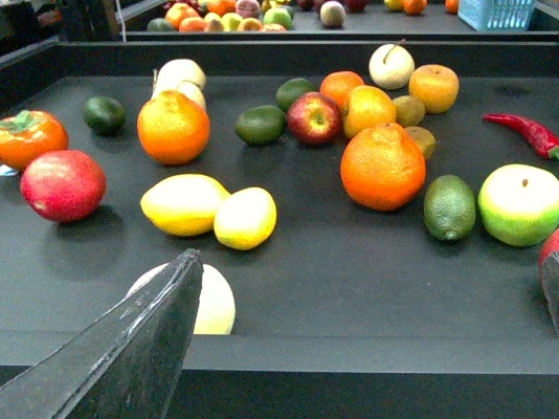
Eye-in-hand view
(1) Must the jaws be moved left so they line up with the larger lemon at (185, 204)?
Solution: Yes
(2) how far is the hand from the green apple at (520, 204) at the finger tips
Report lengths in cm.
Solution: Roughly 37.3 centimeters
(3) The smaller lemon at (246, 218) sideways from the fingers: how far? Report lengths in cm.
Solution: 10.1 centimeters left
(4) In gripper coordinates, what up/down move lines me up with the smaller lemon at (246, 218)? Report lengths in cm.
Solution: 18.8 centimeters down
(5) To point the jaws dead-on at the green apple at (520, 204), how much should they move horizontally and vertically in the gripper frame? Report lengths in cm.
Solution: 18.1 centimeters right; 17.2 centimeters down
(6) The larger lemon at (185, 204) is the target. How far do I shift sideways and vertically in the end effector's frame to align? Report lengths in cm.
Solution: 16.7 centimeters left; 18.0 centimeters down
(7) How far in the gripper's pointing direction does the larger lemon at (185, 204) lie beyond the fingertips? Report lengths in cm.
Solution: Roughly 28.8 centimeters
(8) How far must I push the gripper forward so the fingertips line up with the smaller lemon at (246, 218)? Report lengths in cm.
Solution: Roughly 27.5 centimeters
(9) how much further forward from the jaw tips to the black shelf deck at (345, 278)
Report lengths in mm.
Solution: Roughly 233 millimeters
